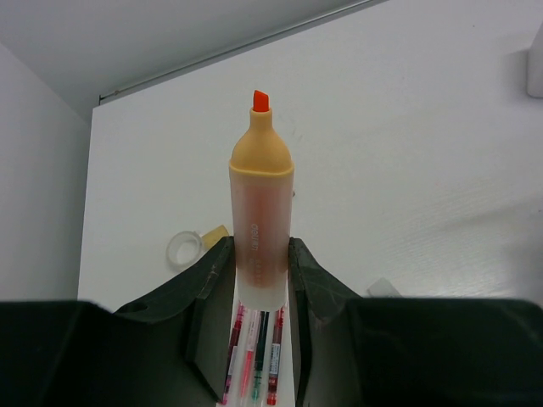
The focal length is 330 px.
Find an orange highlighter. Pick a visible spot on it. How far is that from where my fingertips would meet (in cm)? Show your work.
Where the fingertips would meet: pixel (260, 244), depth ~ 14.9 cm
Orange highlighter: pixel (260, 161), depth ~ 10.9 cm
Ahead = object depth - fingertip depth = 10.9 - 14.9 = -4.0 cm
Right of the fingertips ~ 0.2 cm
Down from the fingertips ~ -3.2 cm
Straight-line distance = sqrt(ahead**2 + right**2 + down**2) = sqrt((-4.0)**2 + 0.2**2 + (-3.2)**2) = 5.1 cm
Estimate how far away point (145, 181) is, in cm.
50.6
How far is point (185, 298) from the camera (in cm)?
8.1
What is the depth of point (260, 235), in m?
0.13
